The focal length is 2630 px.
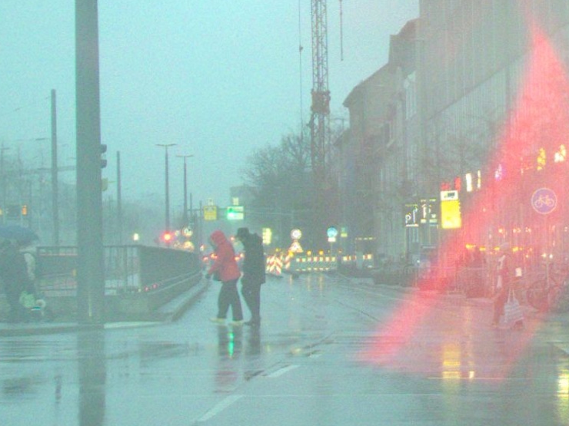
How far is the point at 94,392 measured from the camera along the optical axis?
1595 inches

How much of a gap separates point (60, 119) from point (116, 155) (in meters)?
6.04

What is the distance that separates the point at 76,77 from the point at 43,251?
106 inches

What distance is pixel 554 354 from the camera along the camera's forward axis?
57.4 m

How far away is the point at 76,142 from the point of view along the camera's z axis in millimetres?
40641

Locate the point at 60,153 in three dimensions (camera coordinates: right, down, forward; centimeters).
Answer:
(-343, -91, 4057)

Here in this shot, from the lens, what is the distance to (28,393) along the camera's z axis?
40.4 metres

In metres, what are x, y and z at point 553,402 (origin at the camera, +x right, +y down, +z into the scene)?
(5.87, 4.12, 57.29)

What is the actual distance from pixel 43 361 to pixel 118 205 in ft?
9.94

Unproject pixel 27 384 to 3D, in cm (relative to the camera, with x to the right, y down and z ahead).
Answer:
(-394, 262, 4043)

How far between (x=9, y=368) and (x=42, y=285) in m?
5.47

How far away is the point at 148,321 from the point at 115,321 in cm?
60

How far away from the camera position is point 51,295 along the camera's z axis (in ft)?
159

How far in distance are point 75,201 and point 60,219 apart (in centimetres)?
40

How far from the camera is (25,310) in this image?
147ft

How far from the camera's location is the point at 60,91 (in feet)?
133

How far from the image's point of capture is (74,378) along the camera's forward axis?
133 feet

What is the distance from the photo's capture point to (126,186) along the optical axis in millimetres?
46591
